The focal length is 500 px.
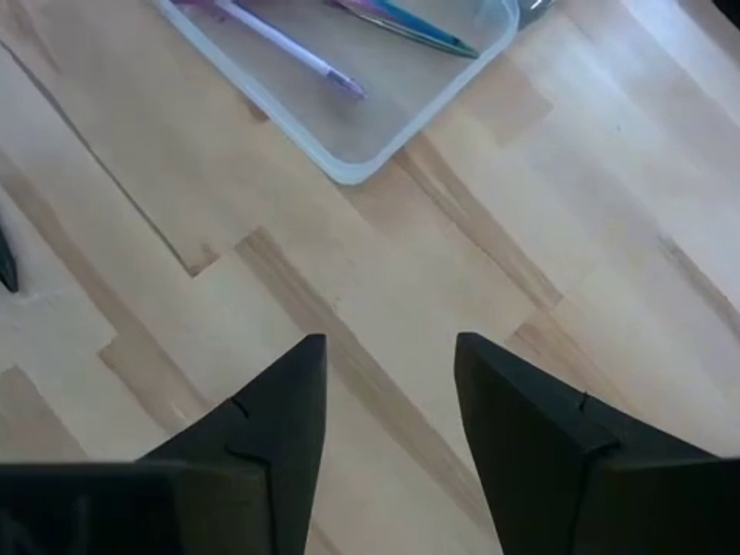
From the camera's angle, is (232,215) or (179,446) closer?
(179,446)

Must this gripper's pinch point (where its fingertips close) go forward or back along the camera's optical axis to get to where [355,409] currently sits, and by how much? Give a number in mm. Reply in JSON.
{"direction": "forward", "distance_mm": 139}

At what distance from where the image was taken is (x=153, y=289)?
0.804 feet

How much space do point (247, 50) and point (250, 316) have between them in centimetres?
14.8

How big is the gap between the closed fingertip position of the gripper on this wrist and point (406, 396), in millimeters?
150

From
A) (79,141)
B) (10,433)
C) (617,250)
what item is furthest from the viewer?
(617,250)

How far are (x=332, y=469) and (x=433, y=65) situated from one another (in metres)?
0.226

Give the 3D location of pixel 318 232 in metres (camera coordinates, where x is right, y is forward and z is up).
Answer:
(-0.027, 0.262, 0.024)

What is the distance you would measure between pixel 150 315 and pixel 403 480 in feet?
0.485

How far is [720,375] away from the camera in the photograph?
0.916ft

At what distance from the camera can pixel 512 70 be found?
296 millimetres

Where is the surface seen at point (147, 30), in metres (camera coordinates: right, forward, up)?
(-0.122, 0.269, 0.136)

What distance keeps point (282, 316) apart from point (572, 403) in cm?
19.2

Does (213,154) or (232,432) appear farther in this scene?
(213,154)

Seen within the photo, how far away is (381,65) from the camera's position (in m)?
0.283

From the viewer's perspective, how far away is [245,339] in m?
0.247

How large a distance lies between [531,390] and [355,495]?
0.612ft

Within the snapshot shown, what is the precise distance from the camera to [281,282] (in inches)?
10.01

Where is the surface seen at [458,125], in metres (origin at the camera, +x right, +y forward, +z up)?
(0.050, 0.284, 0.086)

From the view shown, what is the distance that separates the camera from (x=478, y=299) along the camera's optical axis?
268 mm

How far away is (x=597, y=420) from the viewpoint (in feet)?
0.228

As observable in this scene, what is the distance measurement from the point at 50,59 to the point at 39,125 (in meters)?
0.038

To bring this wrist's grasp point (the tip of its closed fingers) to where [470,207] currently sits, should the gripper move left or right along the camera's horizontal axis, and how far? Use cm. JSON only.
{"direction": "right", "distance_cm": 4.7}

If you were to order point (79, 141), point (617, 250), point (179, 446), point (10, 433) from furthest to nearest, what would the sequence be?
1. point (617, 250)
2. point (79, 141)
3. point (10, 433)
4. point (179, 446)

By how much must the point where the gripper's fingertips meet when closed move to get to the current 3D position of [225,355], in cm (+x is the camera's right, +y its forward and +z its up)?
(-7.8, 13.5, -2.0)

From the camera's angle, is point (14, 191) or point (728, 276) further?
point (728, 276)

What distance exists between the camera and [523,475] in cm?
7.7
